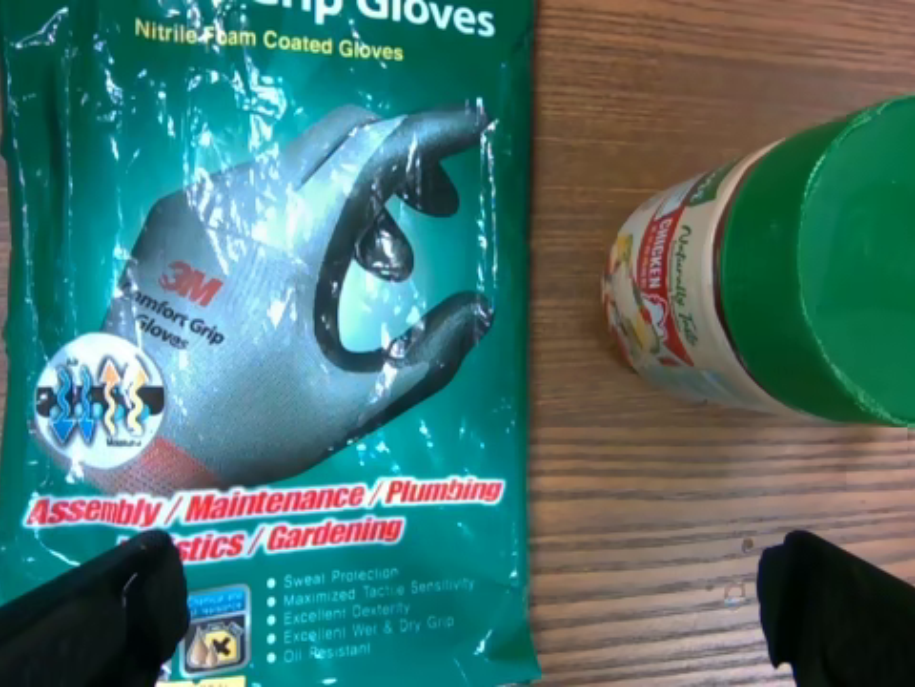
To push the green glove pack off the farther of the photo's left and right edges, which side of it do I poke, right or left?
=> left
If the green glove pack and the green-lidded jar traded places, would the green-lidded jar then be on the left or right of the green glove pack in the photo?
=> left
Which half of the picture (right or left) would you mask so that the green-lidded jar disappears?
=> right
